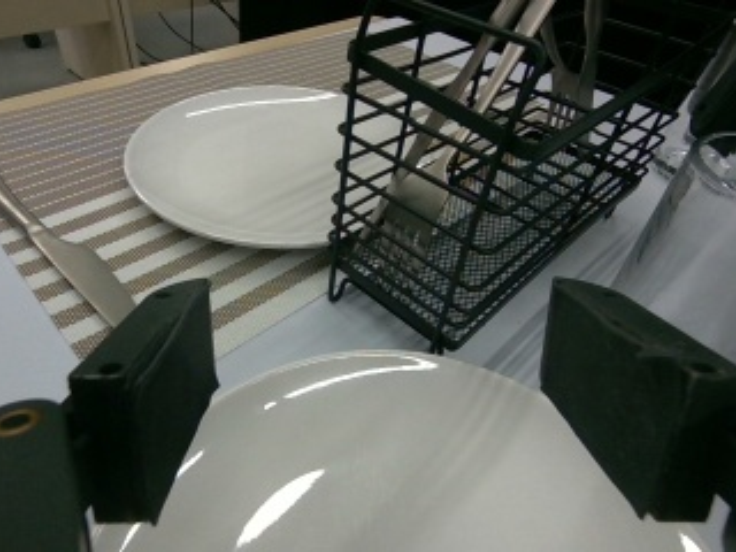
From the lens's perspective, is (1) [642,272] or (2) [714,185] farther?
(1) [642,272]

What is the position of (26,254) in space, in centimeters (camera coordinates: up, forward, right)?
(1.2, 25.9, -18.6)

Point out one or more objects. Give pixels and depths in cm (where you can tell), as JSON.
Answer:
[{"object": "top plate", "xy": [405, 461], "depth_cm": 19.2}, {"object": "glass", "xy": [734, 263]}]

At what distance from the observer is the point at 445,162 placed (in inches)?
8.12

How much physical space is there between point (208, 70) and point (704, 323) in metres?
0.44

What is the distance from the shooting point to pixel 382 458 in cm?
19.2

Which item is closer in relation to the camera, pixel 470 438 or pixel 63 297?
pixel 470 438

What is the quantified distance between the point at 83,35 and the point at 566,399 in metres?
2.12

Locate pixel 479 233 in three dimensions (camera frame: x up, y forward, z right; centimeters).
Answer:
(2.7, 31.7, 6.9)

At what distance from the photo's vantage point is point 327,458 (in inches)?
7.50

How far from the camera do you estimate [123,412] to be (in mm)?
64

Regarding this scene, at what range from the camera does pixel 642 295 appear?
0.683ft

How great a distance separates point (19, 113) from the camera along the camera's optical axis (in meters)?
0.37

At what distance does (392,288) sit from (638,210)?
227 mm

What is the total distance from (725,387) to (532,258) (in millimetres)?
172

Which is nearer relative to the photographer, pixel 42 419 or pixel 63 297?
pixel 42 419

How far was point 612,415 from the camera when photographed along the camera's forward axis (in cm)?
8.2

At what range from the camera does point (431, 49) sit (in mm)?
563
